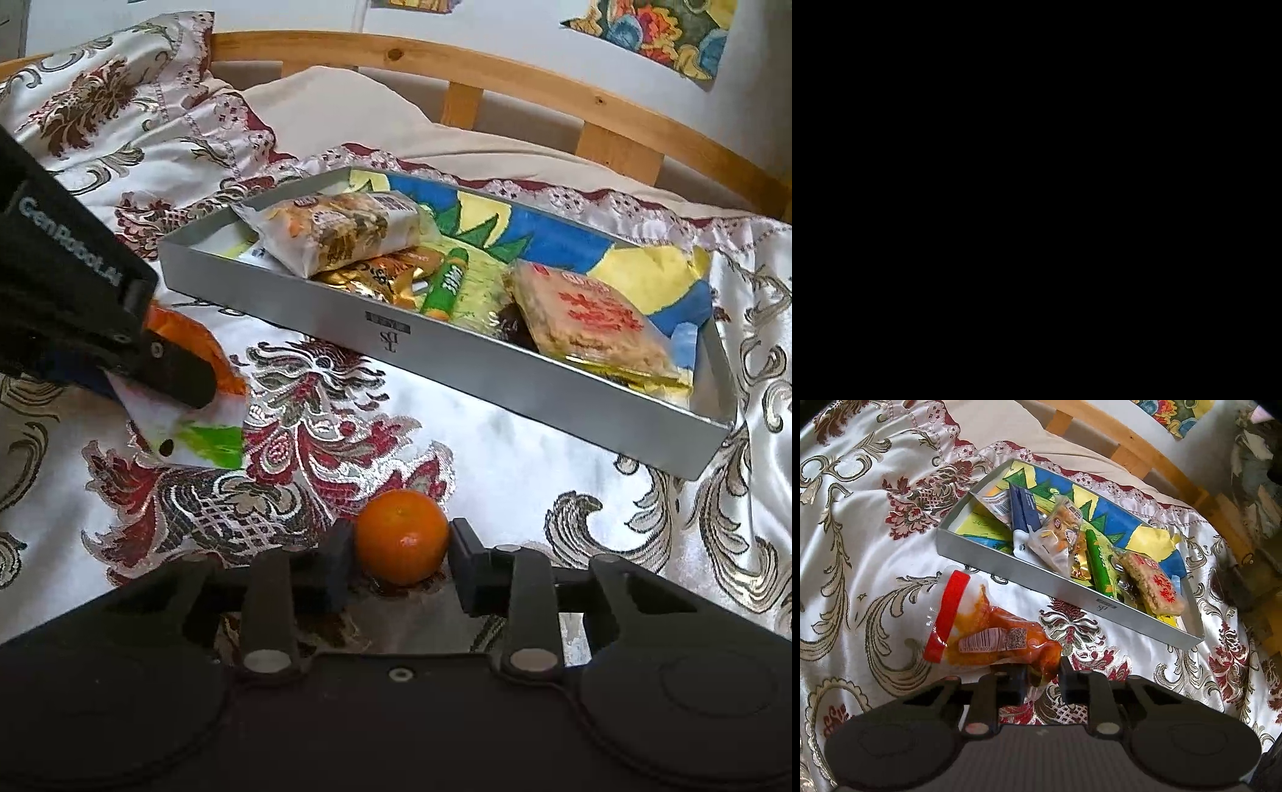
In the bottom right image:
Please compute the straight-line distance between the orange snack bag at (996, 641) and point (1158, 659). No need to be exact.
Around 21 centimeters.
Please compute the straight-line distance between point (875, 622) and point (1126, 587). No need to be exact.
Around 28 centimeters.
Please compute the straight-line distance between point (1067, 612) and point (938, 677). No need to be exact.
Around 14 centimeters.
Please compute the straight-line distance between point (1128, 672) and point (1016, 596). No need to be exact.
Around 14 centimeters.
Checking: how far is the orange snack bag at (996, 641) from my camera right now? No need to be exact.
The orange snack bag at (996, 641) sits about 13 centimeters away.
Tell me if point (938, 677) is farther away than point (1158, 659). Answer yes or no.
no
